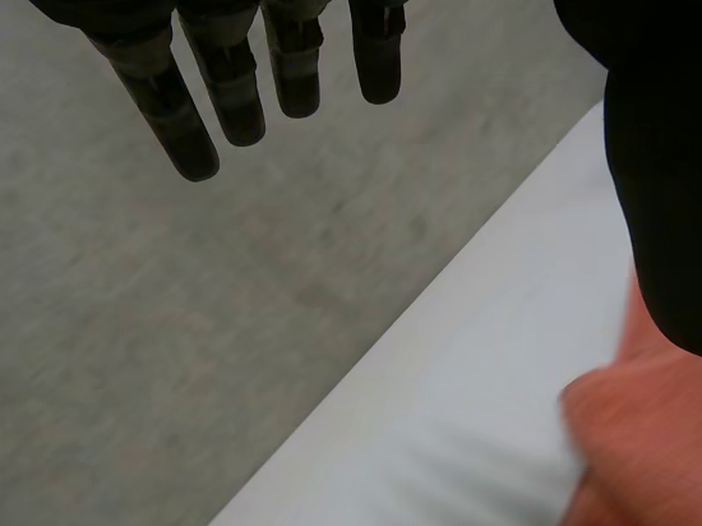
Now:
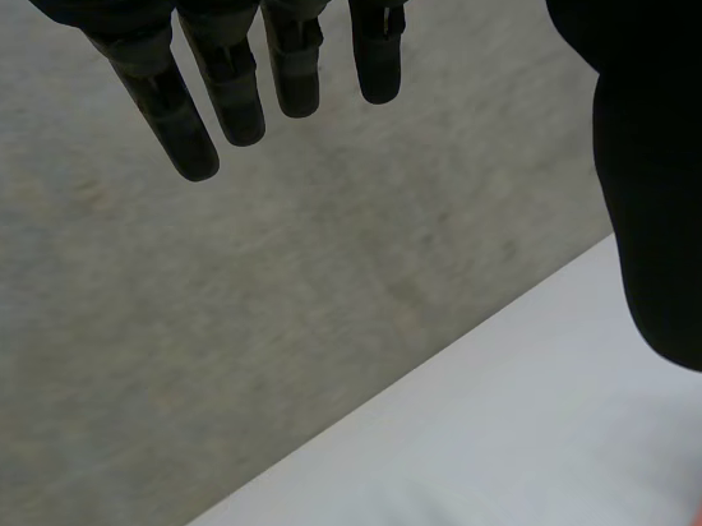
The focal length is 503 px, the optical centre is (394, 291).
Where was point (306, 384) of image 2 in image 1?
[229, 423]
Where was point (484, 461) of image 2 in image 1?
[424, 466]
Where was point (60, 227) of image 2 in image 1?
out of view
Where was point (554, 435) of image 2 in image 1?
[493, 419]
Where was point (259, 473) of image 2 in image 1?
out of view
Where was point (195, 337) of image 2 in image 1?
[83, 404]
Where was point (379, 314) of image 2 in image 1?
[293, 327]
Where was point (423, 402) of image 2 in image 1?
[356, 412]
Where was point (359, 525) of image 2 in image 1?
out of view
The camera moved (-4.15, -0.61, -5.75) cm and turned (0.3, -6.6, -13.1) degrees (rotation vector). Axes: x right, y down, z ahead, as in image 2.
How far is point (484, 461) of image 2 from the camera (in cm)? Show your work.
In image 1: (424, 466)
Lens distortion: small
Without the rotation = (424, 466) rotated by (-0.3, 6.6, 13.1) degrees = (441, 479)
Disparity in x = 441 - 484 = -43 px
Pixels from centre = 441 - 394 = 47 px
Depth = (focal length × move right - pixels from centre × move ahead) / disparity = (503 × (-4.15) - 47 × (-5.75)) / (-43) = (-2087.45 - (-270.25)) / (-43) = -1817.2 / (-43) = 42.3 cm
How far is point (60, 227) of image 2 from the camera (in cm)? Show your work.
In image 1: out of view, so can't triangulate
Depth by eye ≈ 57.9 cm
